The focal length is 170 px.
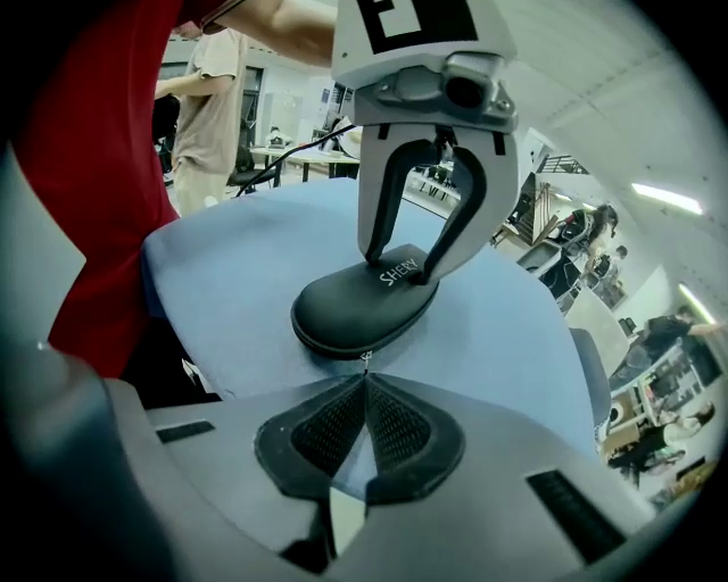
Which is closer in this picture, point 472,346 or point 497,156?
point 497,156

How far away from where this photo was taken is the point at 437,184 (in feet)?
9.238

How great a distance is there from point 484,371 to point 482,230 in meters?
0.149

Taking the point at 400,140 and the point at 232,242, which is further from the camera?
the point at 232,242

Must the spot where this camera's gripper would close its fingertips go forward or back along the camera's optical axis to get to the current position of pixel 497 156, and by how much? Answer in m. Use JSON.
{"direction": "back", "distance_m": 0.039}

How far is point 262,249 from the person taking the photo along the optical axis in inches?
7.55

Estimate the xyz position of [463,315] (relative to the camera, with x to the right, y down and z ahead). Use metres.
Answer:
(0.126, 0.035, 0.204)

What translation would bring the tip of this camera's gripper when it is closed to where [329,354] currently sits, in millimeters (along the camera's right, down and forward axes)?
(-16, -14, -9)

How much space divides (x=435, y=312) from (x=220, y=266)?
0.252 m

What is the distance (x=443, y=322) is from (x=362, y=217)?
14.5cm

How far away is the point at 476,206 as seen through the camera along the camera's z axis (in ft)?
0.276

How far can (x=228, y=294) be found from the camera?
0.444ft

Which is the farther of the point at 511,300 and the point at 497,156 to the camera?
the point at 511,300

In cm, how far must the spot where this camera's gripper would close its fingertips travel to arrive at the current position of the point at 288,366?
5.0

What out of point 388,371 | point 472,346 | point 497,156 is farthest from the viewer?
point 472,346

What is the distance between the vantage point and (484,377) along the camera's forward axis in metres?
0.145

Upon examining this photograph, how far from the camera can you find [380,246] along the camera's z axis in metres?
0.124

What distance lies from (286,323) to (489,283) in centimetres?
34.2

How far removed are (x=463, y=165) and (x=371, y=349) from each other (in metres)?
0.126

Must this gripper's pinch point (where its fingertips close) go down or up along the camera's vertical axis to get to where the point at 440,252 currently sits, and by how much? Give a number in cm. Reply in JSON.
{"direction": "up", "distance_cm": 7.6}

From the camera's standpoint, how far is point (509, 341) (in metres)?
0.192

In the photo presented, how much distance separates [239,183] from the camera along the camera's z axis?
4.457 ft

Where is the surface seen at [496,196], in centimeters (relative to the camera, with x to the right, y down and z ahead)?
(7.5, -5.3, 7.7)

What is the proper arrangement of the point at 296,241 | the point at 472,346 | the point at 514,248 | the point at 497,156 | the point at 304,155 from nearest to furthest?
the point at 497,156
the point at 472,346
the point at 296,241
the point at 304,155
the point at 514,248

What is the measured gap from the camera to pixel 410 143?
0.084 metres

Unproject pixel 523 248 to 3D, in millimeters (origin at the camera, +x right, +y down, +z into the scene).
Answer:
(4090, -1057, 3466)

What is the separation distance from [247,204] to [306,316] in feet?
1.017
